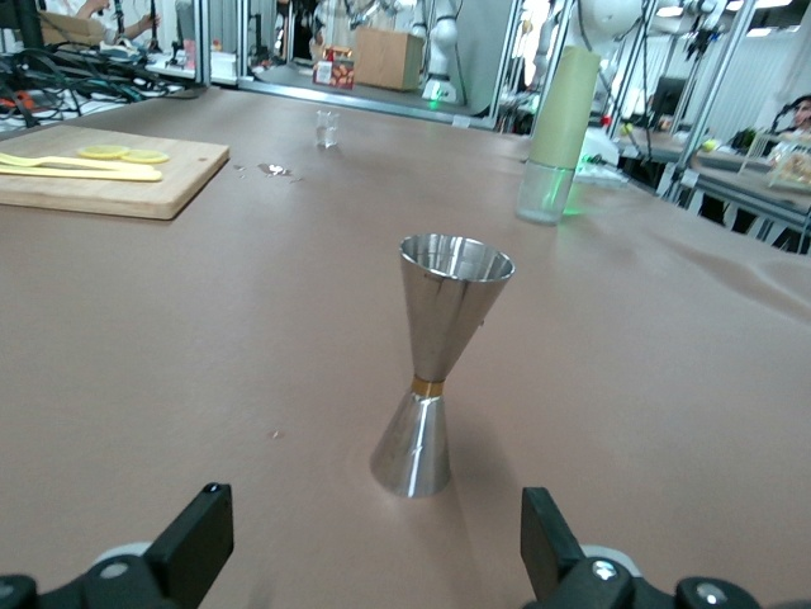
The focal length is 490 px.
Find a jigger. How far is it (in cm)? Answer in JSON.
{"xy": [440, 303], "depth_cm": 18.5}
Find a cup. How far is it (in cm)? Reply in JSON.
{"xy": [325, 138], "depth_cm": 104.1}
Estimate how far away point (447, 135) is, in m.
1.509
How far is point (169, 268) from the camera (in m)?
0.400
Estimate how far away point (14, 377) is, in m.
0.256
